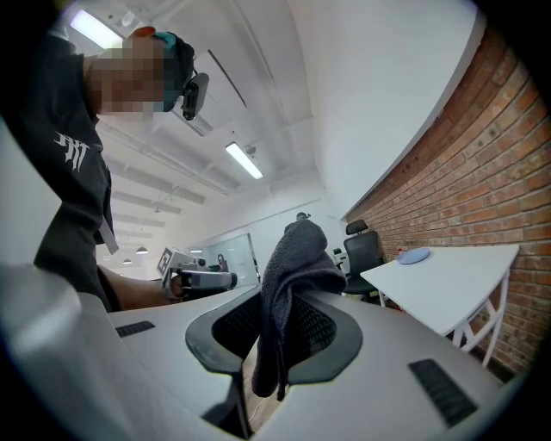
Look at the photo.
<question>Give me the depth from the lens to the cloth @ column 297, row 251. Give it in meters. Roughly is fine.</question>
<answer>0.09 m or so.</answer>
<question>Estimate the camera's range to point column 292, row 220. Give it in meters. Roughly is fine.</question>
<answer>Approximately 3.36 m.</answer>
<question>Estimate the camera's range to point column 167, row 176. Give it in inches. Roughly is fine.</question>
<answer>The camera is 93 in from point column 167, row 176.</answer>
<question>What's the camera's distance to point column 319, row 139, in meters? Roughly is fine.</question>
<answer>Estimated at 2.14 m.</answer>
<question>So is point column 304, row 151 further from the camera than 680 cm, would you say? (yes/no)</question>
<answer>no</answer>
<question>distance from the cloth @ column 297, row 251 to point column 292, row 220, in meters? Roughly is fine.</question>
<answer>About 3.30 m apart.</answer>
